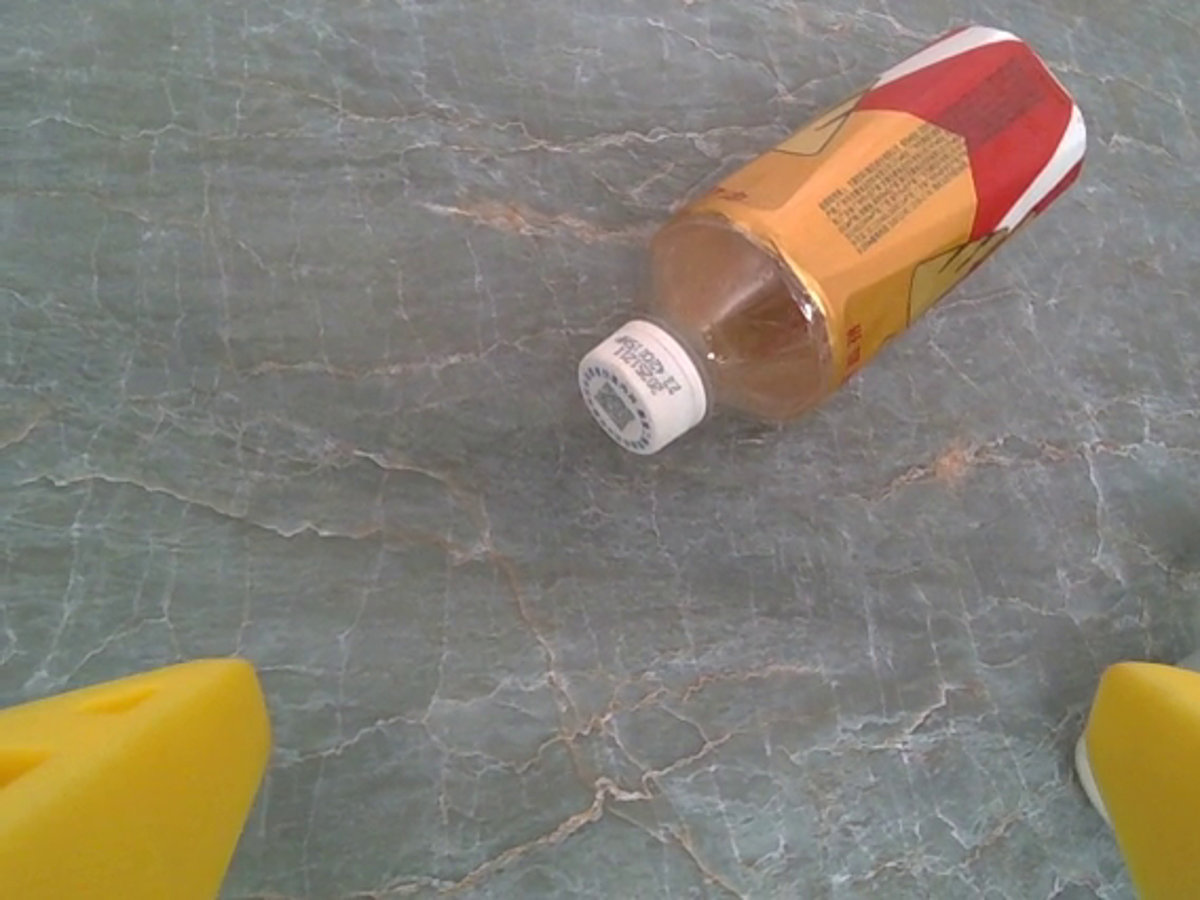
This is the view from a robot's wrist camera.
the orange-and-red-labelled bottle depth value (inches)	8
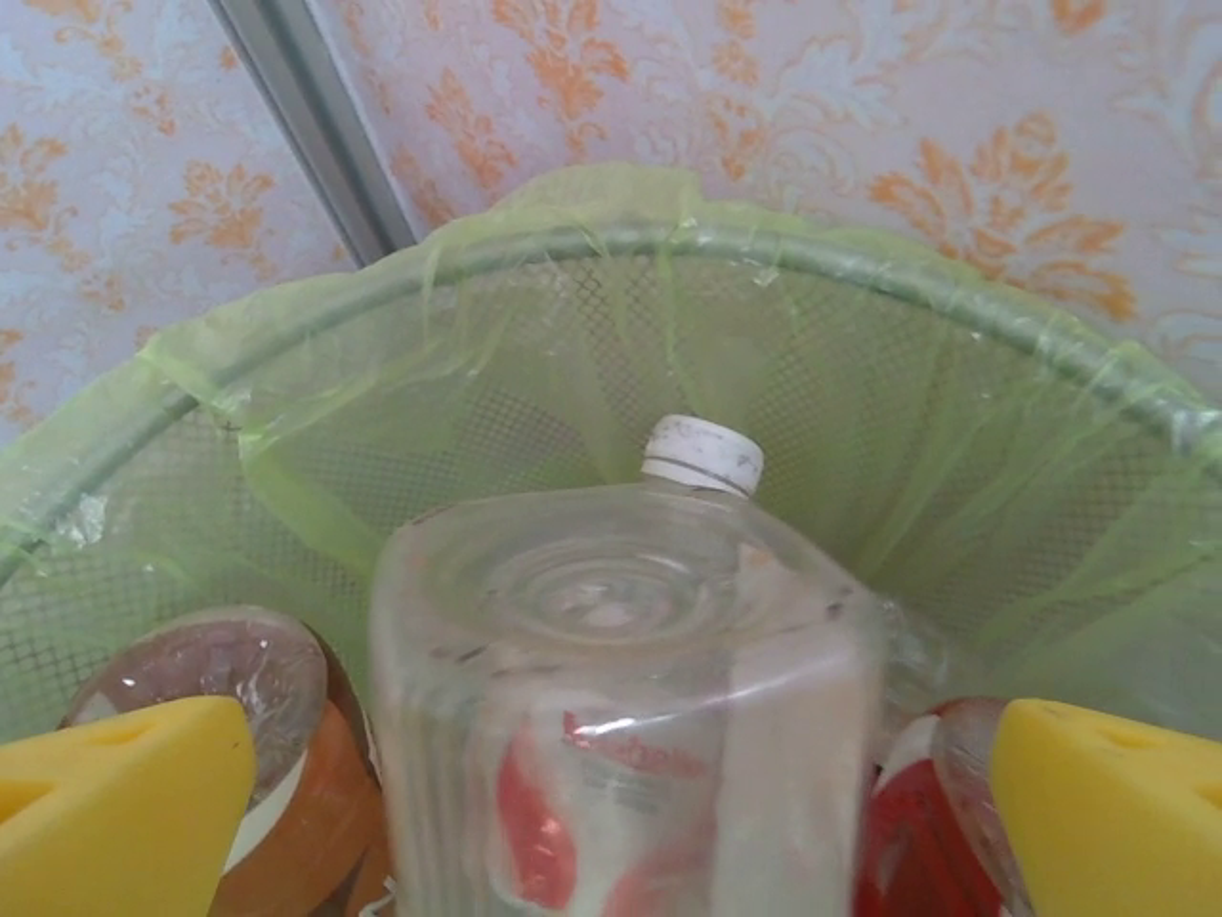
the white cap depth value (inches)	8
